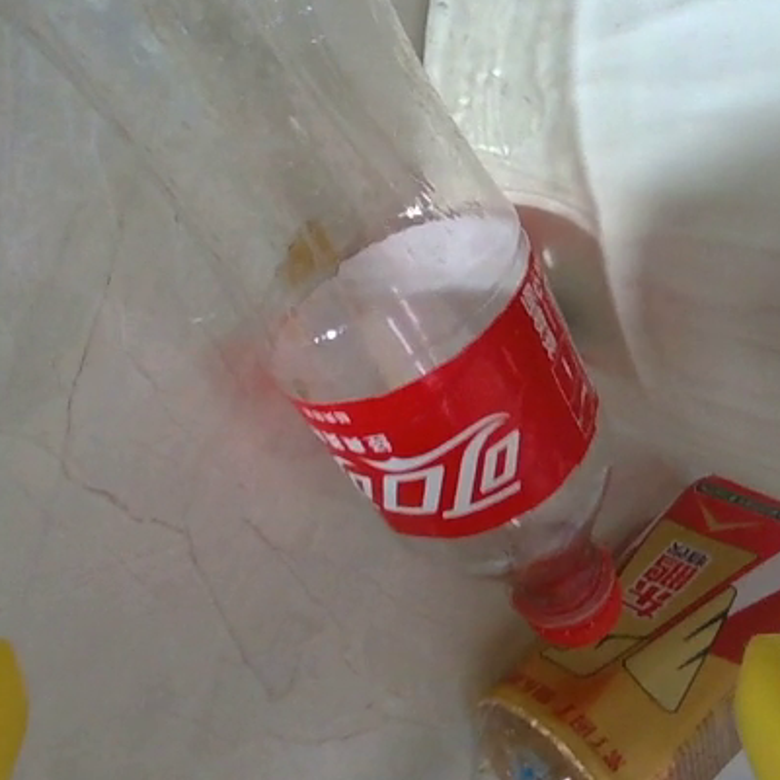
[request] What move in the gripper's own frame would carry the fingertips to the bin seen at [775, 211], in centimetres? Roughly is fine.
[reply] Right: 7 cm; up: 4 cm; forward: 6 cm
